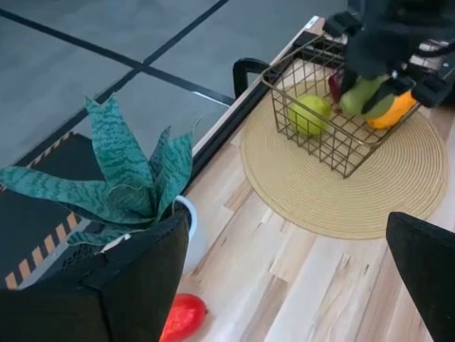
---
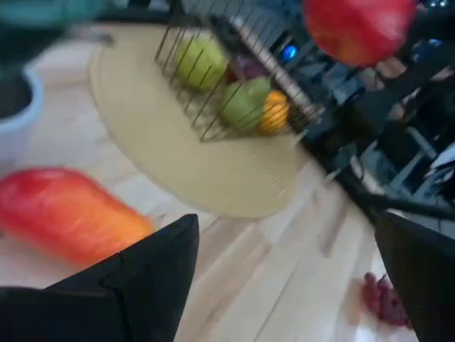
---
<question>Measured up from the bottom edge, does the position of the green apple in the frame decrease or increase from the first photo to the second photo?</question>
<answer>increase</answer>
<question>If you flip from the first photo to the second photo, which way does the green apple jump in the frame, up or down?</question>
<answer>up</answer>
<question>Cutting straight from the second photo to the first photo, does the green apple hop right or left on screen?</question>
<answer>right</answer>
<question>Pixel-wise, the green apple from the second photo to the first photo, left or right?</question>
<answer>right</answer>
